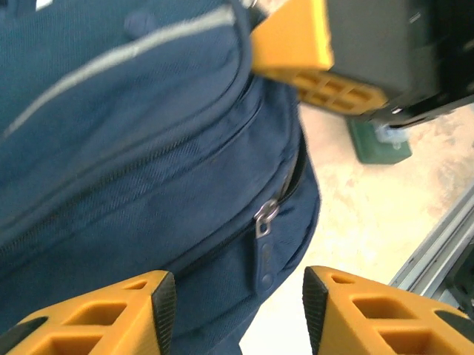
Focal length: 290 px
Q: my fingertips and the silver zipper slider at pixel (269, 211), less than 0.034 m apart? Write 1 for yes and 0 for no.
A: 0
